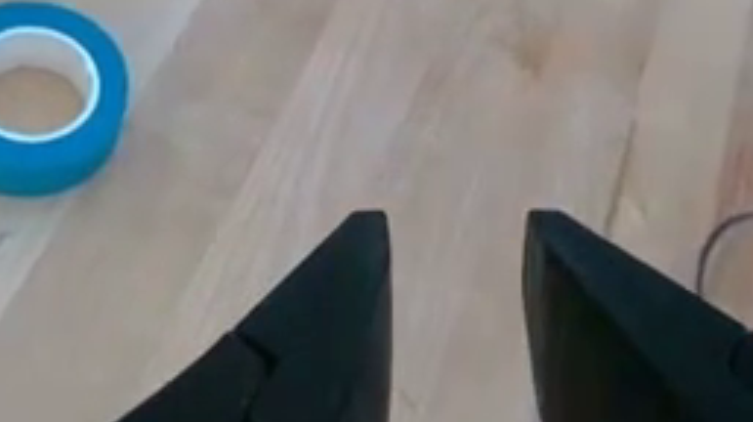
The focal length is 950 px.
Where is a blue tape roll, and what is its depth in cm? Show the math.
Position in the image: (27, 33)
Opposite edges: (29, 4), (29, 194)
Apparent size = 194 − 4 = 190 px
Physical size ≈ 6.4 cm
Depth = focal length × physical size / apparent size = 950 × 6.4 / 190 = 32.0 cm
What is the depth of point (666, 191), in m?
0.410
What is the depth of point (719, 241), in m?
0.407
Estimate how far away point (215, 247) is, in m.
0.331
